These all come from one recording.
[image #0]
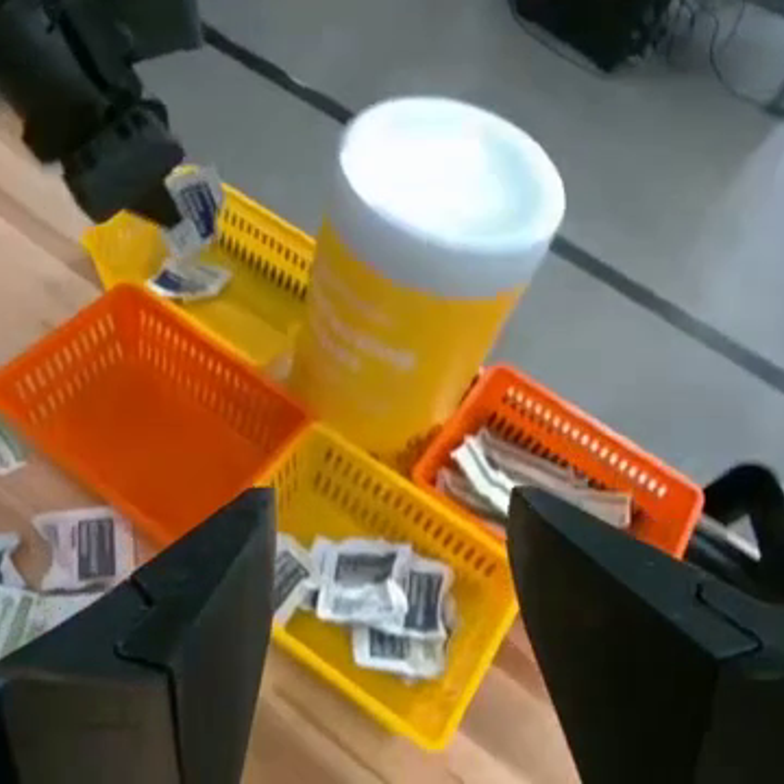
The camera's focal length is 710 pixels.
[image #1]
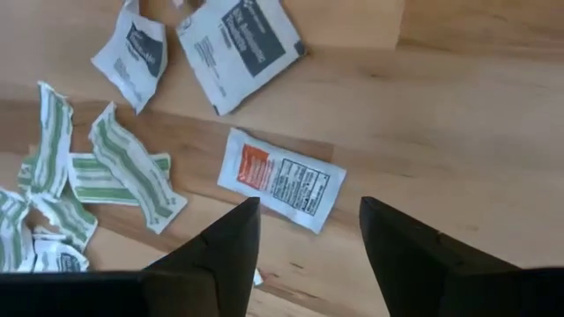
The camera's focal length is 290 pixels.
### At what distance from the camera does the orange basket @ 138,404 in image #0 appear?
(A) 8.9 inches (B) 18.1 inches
(B) 18.1 inches

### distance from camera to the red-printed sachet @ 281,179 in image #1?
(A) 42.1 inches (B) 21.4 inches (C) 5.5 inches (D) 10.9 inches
(C) 5.5 inches

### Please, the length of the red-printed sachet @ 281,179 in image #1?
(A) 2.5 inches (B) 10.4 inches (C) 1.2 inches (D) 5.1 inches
(A) 2.5 inches

